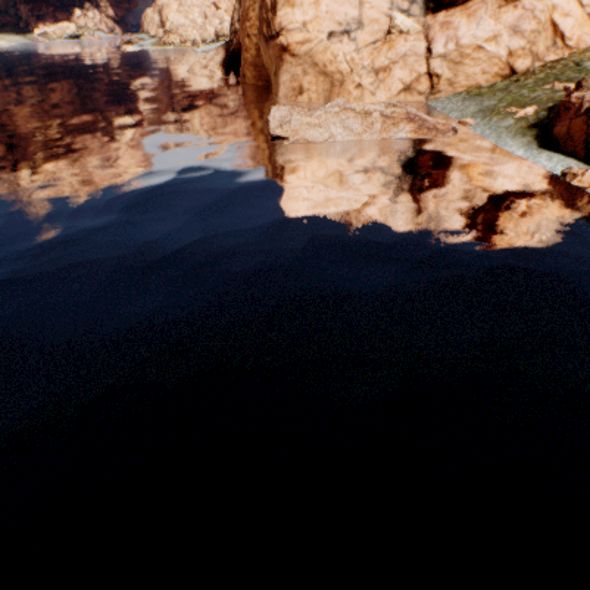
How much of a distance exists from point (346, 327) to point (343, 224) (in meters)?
6.99

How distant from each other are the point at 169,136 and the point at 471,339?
2655cm

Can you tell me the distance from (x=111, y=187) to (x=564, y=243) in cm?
2078

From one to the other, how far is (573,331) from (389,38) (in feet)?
137

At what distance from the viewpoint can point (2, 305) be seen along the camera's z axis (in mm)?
15091

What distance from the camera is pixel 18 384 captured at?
12105mm

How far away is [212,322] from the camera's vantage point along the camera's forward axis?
45.8ft

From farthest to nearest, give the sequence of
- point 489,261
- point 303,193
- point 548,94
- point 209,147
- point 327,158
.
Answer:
1. point 548,94
2. point 209,147
3. point 327,158
4. point 303,193
5. point 489,261

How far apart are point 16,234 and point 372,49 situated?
129 feet

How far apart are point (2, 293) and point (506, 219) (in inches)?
748

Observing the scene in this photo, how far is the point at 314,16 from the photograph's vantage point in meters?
43.1

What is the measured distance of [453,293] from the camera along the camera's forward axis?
48.7ft

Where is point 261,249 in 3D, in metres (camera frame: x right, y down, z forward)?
(-1.25, -1.78, 17.73)

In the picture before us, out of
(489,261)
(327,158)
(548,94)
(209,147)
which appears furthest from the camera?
(548,94)

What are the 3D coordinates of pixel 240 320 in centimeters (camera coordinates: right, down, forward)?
(-158, 67, 1405)

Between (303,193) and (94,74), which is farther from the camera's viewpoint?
(94,74)

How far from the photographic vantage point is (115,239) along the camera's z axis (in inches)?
739

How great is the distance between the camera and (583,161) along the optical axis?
79.2 feet

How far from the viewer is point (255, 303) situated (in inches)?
580

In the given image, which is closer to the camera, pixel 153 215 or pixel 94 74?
pixel 153 215

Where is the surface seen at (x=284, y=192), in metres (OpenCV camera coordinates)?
(-0.48, -5.10, 22.65)

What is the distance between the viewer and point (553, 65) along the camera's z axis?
123 ft

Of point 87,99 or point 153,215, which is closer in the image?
point 153,215
